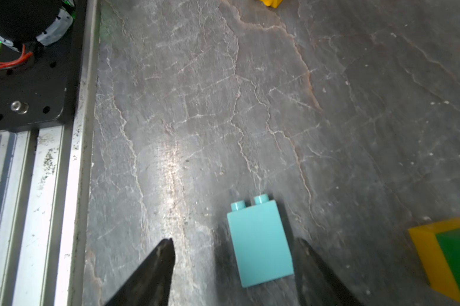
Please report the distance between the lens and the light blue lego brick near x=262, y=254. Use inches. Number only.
4.6
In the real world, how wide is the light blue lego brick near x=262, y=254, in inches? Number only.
1.2
